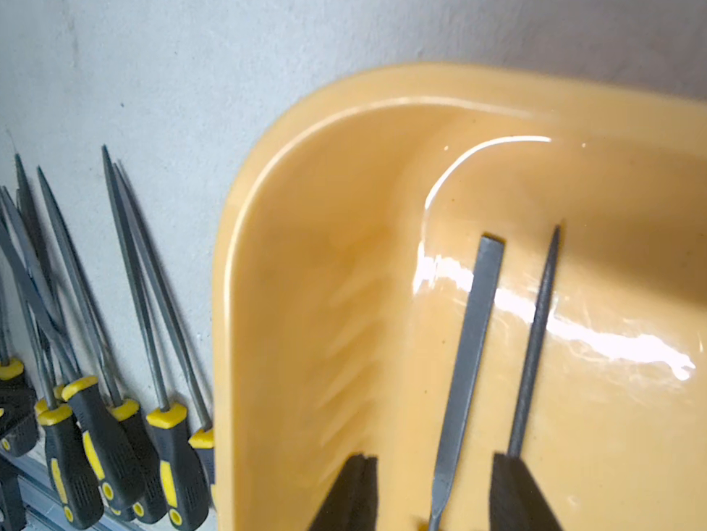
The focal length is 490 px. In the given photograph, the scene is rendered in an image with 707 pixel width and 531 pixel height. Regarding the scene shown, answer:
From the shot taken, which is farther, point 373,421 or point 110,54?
point 110,54

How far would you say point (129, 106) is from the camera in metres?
0.207

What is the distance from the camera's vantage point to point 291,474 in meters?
0.148

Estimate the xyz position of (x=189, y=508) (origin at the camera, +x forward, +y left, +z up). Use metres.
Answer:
(0.263, 0.075, -0.107)

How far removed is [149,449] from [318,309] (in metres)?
0.186

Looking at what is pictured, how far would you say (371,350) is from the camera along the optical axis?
0.161m

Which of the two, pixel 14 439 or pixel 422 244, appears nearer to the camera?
pixel 422 244

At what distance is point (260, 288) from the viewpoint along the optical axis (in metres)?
0.108

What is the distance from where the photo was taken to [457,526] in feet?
0.585

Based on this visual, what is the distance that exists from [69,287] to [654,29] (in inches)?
11.14

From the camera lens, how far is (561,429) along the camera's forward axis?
0.473 feet

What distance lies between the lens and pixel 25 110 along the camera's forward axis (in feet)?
0.808

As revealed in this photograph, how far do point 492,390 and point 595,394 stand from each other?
3.1 cm

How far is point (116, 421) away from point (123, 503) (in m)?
0.034

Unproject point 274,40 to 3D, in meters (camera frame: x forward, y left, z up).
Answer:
(0.159, 0.024, 0.068)

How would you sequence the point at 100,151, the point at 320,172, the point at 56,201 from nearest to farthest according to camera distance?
1. the point at 320,172
2. the point at 100,151
3. the point at 56,201

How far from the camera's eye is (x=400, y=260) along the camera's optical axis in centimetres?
15.0

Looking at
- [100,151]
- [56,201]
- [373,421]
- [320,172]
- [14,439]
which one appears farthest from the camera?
[14,439]

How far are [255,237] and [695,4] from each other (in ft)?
0.348

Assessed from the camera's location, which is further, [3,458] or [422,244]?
[3,458]

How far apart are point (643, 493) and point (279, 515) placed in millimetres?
105

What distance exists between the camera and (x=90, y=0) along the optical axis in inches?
7.82

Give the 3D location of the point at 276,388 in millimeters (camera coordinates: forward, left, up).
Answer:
(128, 17, -27)
